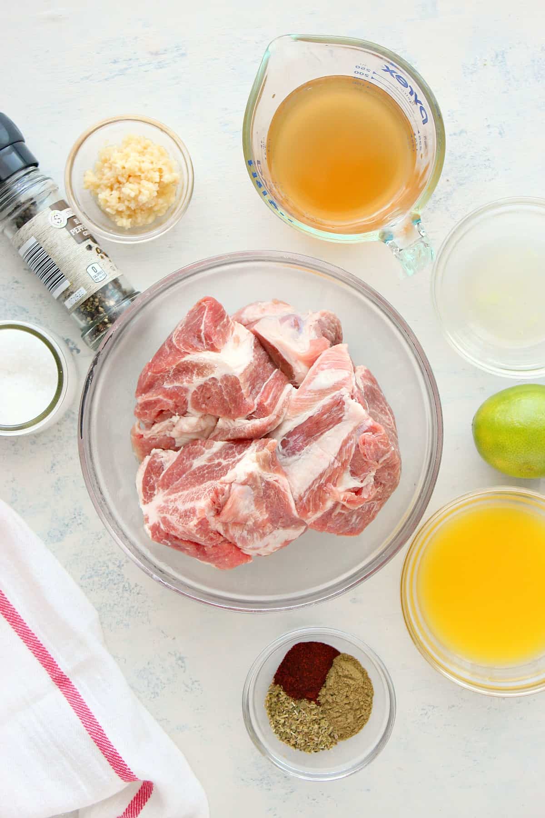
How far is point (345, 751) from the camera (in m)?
0.816
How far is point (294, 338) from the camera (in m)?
0.764
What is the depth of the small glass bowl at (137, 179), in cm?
80.1
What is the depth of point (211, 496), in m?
0.739
